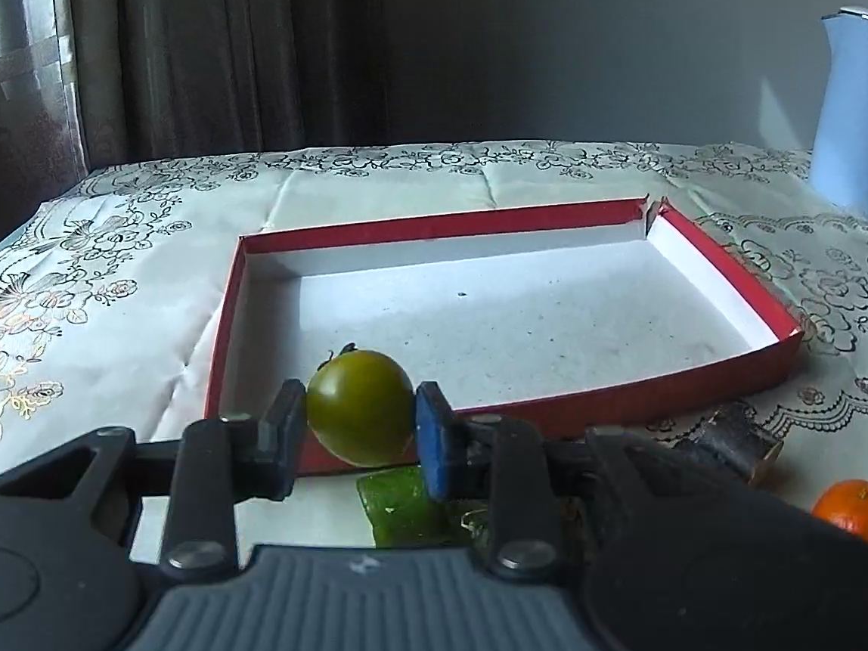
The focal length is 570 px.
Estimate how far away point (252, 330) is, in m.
0.334
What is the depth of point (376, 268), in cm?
39.0
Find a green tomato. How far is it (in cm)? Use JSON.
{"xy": [360, 397], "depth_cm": 14.7}
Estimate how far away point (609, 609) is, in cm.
4.7
